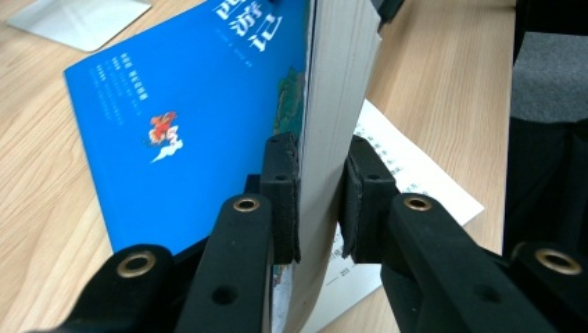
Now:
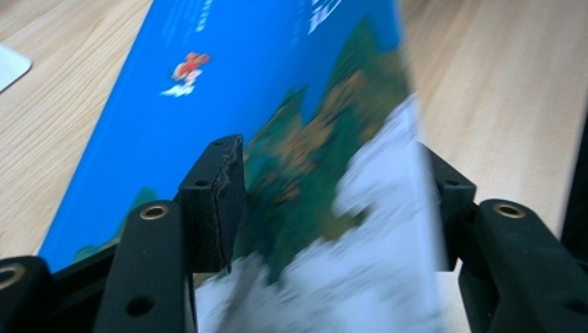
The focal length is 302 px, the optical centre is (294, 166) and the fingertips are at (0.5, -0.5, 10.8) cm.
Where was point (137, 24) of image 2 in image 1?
[61, 114]
